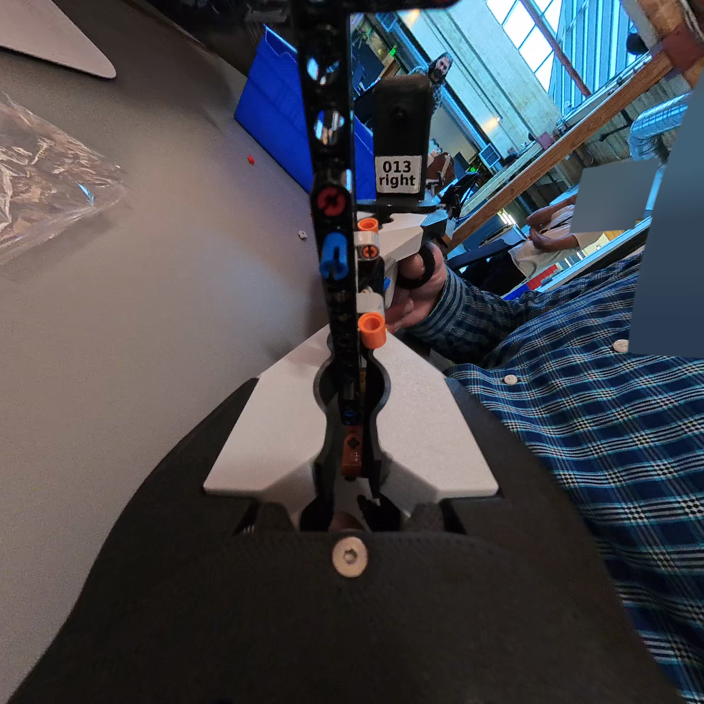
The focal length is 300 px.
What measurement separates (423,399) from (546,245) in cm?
256.5

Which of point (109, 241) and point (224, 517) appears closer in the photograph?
point (224, 517)

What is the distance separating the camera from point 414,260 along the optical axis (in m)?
0.20

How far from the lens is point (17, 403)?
10.5 centimetres

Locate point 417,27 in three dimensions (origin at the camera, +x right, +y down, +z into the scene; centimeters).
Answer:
(108.9, -537.2, 488.7)

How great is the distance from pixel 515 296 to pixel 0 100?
298.1 centimetres

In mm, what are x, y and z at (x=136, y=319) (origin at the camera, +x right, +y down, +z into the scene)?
(-111, -17, 152)

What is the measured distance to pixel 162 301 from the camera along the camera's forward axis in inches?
6.67

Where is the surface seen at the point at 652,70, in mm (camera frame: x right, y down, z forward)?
(2724, -2551, 2681)

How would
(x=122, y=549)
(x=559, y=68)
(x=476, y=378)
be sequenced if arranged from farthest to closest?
(x=559, y=68), (x=476, y=378), (x=122, y=549)

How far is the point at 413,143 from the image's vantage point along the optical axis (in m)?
0.24

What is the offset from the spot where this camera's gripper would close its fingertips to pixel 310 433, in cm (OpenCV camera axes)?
(-1.1, 3.6, -7.6)

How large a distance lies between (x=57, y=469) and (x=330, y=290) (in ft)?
0.38

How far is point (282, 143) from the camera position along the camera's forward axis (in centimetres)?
40.5

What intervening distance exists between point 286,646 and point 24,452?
118 mm

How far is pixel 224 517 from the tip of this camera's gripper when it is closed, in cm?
10.8

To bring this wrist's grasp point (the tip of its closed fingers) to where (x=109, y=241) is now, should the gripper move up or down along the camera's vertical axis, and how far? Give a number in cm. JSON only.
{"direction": "up", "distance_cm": 4.7}

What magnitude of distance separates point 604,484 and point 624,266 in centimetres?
24.1

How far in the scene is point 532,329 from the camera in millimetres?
297

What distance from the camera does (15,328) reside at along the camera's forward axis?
0.12m

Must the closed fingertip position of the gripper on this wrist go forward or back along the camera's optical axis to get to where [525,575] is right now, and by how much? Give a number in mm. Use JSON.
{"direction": "back", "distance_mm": 105}

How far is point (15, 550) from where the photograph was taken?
0.09 metres

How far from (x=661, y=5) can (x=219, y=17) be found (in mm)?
4276

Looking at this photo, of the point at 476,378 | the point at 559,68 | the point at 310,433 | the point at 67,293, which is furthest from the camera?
the point at 559,68

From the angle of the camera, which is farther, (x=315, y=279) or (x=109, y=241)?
(x=315, y=279)

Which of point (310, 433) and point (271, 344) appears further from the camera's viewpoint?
point (271, 344)

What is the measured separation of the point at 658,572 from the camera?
0.472 feet
